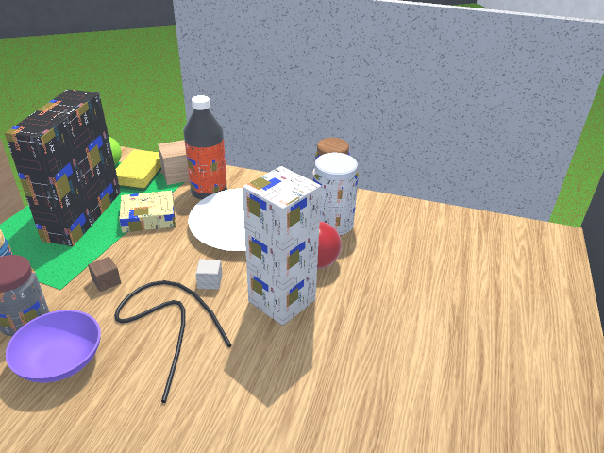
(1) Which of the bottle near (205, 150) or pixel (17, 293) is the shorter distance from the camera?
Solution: pixel (17, 293)
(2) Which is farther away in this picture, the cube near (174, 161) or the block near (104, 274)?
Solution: the cube
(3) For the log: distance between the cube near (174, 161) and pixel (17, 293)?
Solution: 41.0 cm
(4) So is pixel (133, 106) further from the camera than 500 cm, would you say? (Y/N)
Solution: N
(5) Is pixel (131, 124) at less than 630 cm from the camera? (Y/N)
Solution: Y
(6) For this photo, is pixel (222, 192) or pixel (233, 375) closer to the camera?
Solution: pixel (233, 375)
